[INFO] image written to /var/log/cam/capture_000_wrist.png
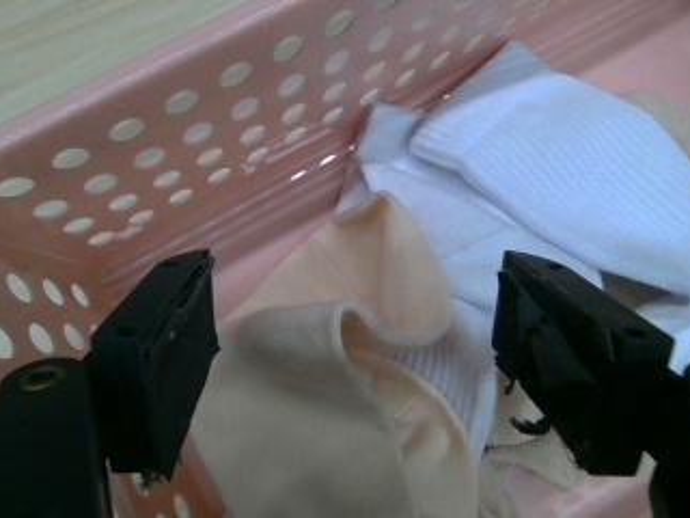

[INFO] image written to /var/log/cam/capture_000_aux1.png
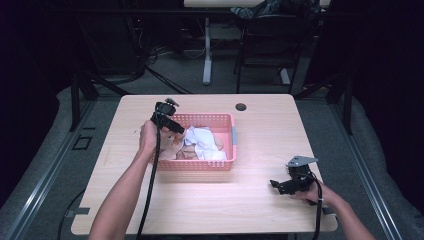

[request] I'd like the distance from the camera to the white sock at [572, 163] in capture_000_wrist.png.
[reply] roughly 166 millimeters
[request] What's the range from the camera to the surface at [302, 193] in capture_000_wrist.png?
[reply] roughly 180 millimeters
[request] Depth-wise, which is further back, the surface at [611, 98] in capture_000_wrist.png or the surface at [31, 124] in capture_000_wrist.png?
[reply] the surface at [611, 98] in capture_000_wrist.png
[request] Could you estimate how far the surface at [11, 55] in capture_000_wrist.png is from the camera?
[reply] roughly 186 millimeters
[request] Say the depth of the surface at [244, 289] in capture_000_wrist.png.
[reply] roughly 174 millimeters
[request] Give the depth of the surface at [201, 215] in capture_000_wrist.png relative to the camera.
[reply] roughly 172 millimeters
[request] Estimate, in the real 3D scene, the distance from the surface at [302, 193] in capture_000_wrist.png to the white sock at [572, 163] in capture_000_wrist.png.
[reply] roughly 96 millimeters
